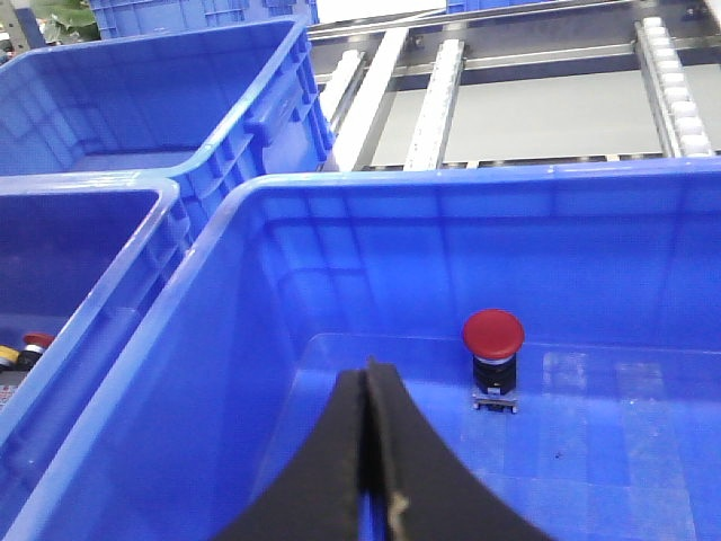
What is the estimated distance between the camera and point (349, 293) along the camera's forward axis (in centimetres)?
44.2

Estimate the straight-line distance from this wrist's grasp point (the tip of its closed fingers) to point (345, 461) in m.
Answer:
0.04

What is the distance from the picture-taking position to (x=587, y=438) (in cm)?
37.5

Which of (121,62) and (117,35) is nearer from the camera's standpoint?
(121,62)

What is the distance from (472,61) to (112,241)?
709 millimetres

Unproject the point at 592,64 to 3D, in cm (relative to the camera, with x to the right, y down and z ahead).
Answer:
(37.4, -30.7, 89.0)

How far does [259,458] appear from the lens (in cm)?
39.8

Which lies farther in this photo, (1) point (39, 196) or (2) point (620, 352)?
(1) point (39, 196)

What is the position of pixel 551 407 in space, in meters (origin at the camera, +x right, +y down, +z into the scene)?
(0.138, 0.106, 0.396)

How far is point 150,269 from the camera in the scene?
377mm

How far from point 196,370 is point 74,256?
237 millimetres

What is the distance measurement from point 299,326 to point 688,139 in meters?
0.48

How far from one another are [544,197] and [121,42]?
1.990ft

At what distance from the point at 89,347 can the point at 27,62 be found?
614mm

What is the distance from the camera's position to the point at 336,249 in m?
0.41

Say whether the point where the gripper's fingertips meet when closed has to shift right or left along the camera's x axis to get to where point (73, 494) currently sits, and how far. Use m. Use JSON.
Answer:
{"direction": "left", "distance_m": 0.127}

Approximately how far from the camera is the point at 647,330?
0.40 metres

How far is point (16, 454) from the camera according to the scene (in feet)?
0.91

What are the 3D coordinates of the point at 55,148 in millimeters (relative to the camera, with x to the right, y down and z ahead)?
(-433, -157, 804)

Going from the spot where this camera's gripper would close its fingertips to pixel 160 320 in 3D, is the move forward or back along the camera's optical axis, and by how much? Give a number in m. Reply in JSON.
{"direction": "forward", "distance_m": 0.192}

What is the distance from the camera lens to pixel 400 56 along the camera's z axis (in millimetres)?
920

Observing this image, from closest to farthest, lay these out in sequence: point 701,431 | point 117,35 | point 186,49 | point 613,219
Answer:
point 613,219
point 701,431
point 186,49
point 117,35

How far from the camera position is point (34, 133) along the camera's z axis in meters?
0.77

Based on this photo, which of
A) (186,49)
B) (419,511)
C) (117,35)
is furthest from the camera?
(117,35)

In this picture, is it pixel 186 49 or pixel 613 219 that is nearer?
pixel 613 219

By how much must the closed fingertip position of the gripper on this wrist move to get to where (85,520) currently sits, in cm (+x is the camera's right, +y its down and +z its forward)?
(-12.5, 8.6, 13.4)

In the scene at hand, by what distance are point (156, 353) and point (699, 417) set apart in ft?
1.13
